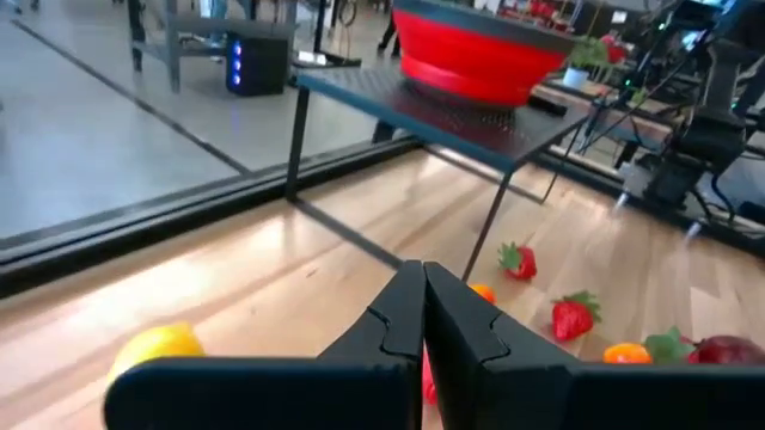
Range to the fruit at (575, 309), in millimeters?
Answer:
Its depth is about 333mm.
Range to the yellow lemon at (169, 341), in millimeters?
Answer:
Its depth is about 211mm.
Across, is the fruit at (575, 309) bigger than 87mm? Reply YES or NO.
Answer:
NO
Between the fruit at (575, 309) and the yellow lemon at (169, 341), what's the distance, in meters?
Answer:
My estimate is 0.309m.
